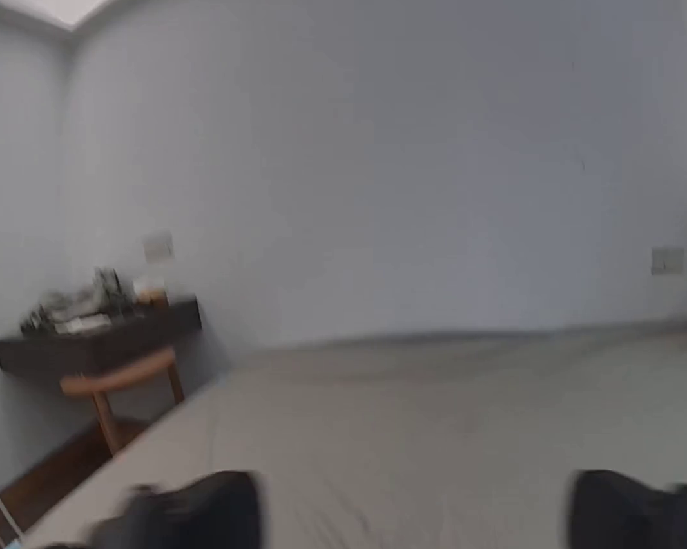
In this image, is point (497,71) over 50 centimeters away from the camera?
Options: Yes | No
Yes
